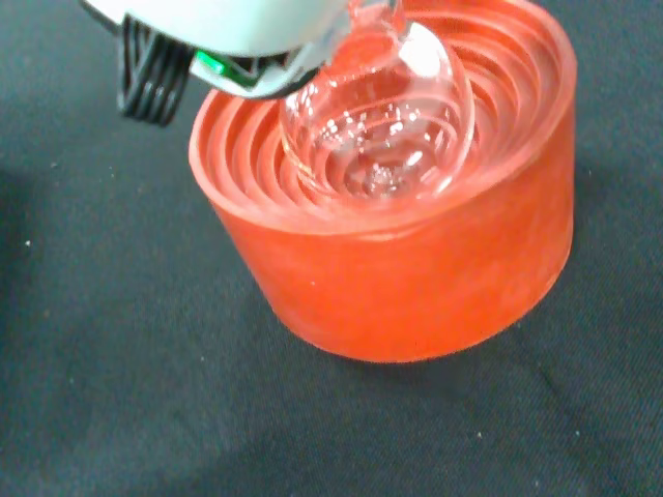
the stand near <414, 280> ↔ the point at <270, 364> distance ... 5.4cm
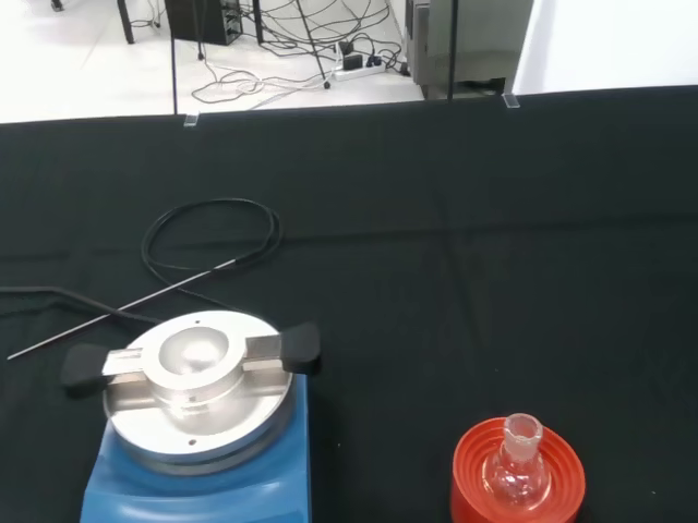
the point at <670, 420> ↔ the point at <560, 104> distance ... 59.4cm
